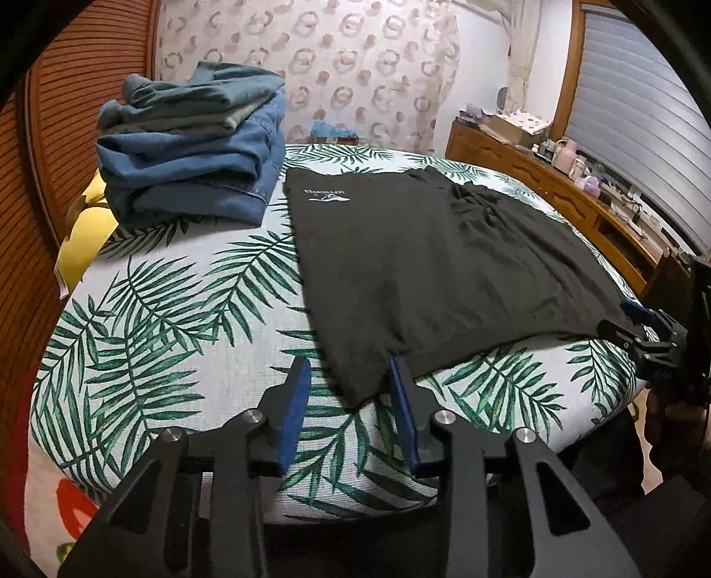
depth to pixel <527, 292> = 179 mm
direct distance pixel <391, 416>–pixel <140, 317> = 146 mm
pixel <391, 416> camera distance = 113 mm
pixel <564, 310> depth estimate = 173 mm
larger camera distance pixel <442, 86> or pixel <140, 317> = Pixel <442, 86>
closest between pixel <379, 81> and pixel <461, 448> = Pixel <461, 448>
